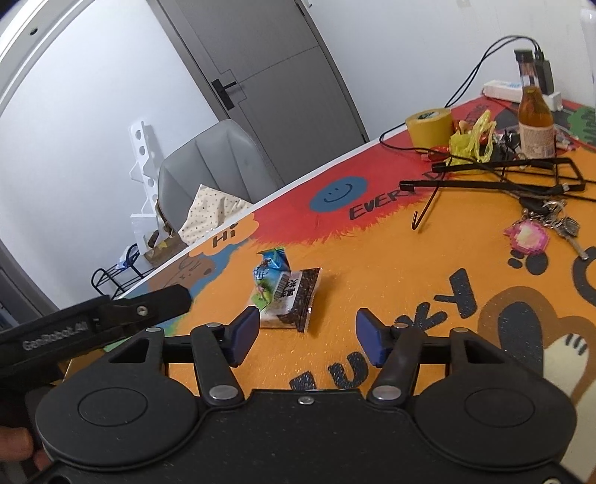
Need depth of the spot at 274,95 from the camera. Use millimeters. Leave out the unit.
1703

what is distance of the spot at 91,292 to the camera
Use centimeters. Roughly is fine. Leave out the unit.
211

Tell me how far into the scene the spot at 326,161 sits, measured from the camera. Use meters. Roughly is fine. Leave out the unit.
2.02

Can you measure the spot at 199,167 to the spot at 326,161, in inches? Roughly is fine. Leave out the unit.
46

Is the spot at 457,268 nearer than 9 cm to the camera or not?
no

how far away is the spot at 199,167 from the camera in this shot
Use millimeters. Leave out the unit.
1052

